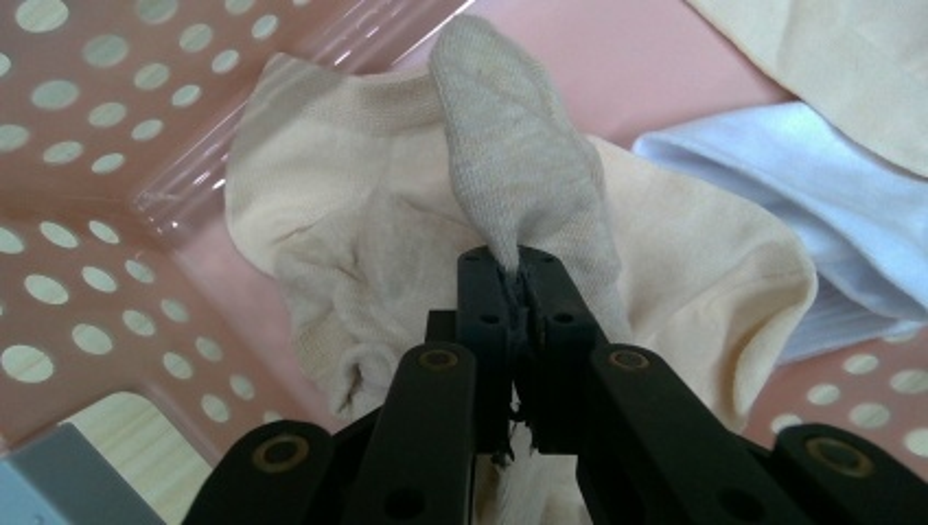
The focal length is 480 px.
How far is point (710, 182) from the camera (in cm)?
14.0
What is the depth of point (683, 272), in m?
0.14
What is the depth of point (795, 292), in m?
0.14
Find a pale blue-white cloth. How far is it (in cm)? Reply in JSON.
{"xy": [769, 152], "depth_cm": 14.6}
